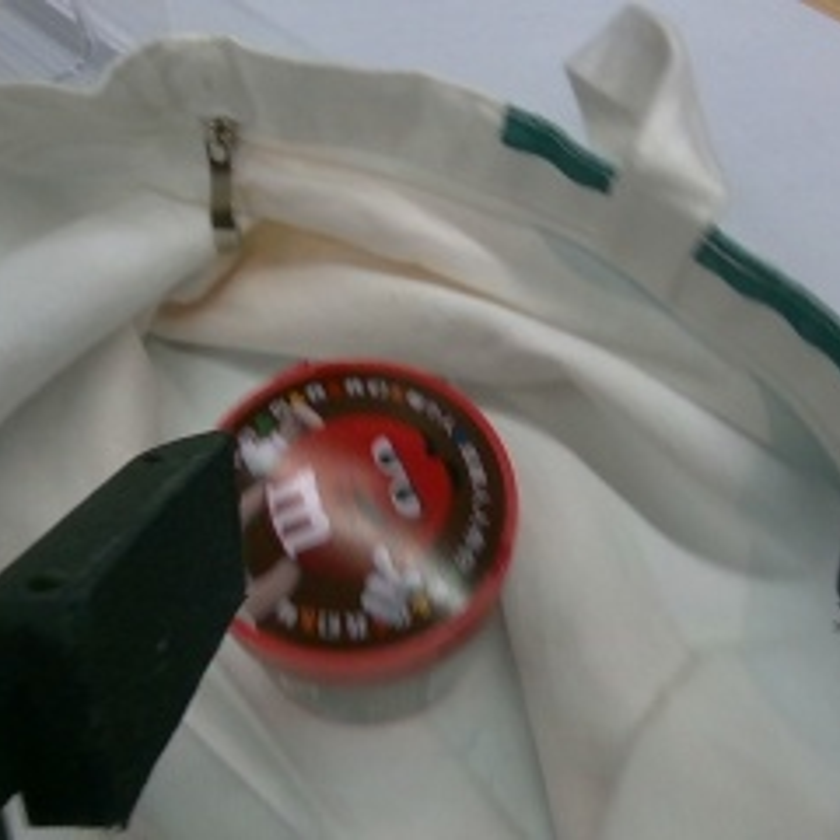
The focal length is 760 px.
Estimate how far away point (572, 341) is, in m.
0.207
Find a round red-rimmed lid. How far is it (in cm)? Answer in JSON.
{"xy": [372, 463], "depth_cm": 14.8}
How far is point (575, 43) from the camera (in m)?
0.341
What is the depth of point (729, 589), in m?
0.206
